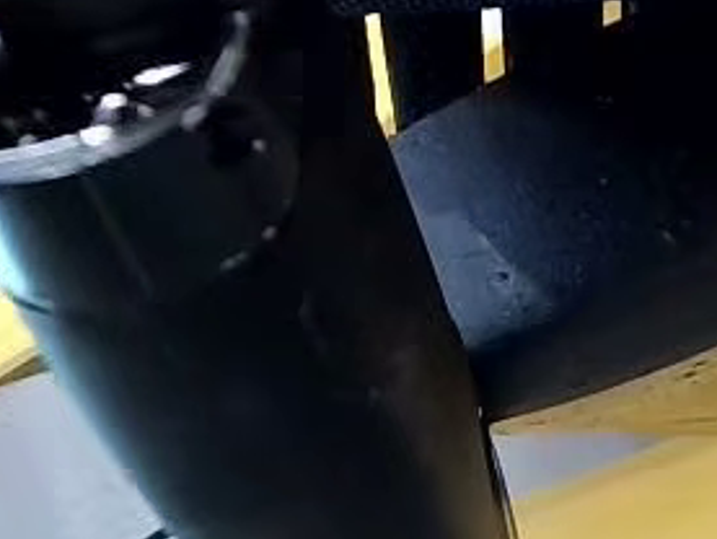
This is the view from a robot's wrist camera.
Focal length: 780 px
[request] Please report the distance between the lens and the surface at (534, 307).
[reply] 0.090 metres
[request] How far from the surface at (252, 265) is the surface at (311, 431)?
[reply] 0.017 metres
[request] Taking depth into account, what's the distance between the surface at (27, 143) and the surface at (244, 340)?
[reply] 0.021 metres
